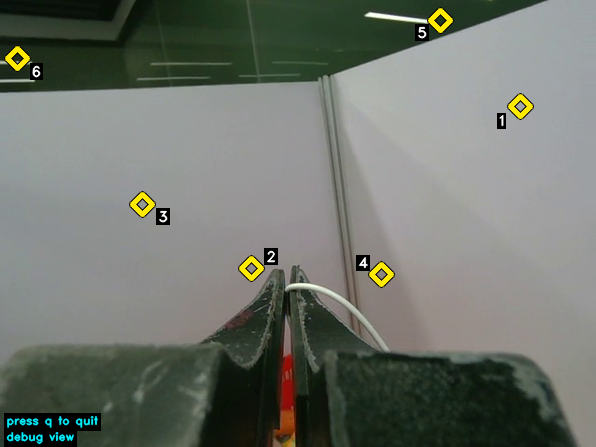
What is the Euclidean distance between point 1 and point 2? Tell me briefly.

It comes to 0.671 m.

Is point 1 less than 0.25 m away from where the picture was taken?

no

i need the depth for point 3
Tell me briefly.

Maybe 0.779 m.

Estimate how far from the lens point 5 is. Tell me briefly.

Roughly 3.301 m from the viewpoint.

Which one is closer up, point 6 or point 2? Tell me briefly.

Looks like point 2.

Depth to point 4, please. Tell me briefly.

Around 1.022 m.

